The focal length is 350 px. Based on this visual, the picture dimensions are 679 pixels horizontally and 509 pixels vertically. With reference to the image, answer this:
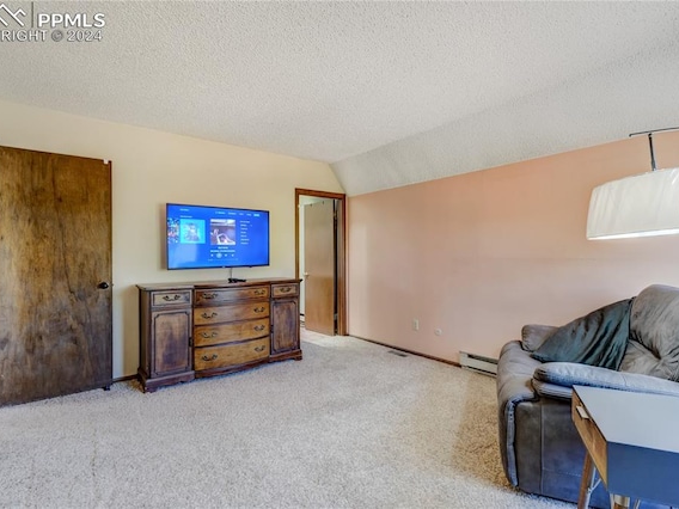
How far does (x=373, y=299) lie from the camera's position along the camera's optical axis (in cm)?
475

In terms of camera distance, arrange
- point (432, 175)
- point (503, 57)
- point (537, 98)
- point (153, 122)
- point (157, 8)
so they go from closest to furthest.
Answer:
point (157, 8) → point (503, 57) → point (537, 98) → point (153, 122) → point (432, 175)

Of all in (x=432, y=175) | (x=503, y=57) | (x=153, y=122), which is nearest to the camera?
(x=503, y=57)

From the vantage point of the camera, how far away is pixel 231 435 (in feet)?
7.46

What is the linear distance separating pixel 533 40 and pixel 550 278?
6.36 ft

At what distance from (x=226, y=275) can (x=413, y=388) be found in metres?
2.30

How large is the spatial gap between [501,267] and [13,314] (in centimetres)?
414

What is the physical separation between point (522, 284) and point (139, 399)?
136 inches

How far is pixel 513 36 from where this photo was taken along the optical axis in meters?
1.96

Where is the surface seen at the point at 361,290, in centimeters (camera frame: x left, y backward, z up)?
(-31, -493, -51)

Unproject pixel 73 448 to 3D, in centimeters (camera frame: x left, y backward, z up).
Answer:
(159, -211, -116)

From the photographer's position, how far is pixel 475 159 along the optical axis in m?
3.51

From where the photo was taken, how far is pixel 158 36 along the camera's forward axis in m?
1.99

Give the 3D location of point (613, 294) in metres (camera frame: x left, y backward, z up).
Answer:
(-2.11, -2.74, -0.31)

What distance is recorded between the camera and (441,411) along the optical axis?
265 centimetres

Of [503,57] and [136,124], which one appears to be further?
[136,124]

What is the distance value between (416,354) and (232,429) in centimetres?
242

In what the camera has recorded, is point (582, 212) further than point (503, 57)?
Yes

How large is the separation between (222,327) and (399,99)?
2.56 meters

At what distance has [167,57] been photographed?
2206 mm

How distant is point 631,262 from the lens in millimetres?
2645

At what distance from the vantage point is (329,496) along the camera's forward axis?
171cm
